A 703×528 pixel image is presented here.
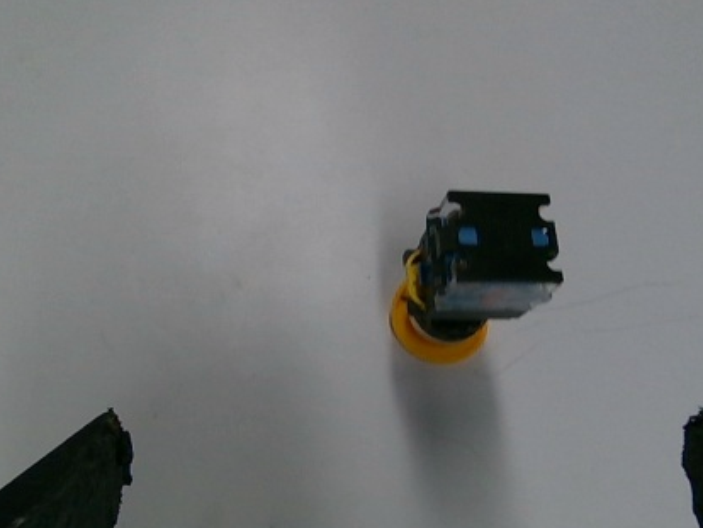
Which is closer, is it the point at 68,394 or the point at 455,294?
the point at 455,294

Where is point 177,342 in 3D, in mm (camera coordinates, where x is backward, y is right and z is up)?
(-242, -63, -28)

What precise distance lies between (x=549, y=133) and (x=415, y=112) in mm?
61

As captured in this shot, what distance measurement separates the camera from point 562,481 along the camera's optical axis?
0.781ft

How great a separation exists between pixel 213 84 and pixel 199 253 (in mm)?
82

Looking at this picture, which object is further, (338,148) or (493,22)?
(493,22)

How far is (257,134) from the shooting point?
287 mm

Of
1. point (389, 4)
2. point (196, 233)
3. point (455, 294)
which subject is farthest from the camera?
point (389, 4)

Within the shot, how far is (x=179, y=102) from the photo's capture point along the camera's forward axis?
0.948ft

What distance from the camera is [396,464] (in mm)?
233

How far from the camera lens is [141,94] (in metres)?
0.288

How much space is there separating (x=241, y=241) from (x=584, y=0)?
222mm

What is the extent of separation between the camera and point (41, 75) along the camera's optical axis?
0.286m

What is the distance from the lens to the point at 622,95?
32.6cm

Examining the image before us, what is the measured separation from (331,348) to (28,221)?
12.5 cm

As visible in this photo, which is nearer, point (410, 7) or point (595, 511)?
point (595, 511)

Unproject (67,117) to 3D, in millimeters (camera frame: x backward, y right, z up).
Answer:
(-278, -117, 60)

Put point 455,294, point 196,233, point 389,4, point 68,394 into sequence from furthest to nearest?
point 389,4
point 196,233
point 68,394
point 455,294

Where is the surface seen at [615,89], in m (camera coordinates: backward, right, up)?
(-0.327, 0.125, 0.083)

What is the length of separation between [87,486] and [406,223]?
20.7cm

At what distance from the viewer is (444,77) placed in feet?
1.032

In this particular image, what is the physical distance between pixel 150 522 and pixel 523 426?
0.134 metres

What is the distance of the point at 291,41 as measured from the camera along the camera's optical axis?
312mm
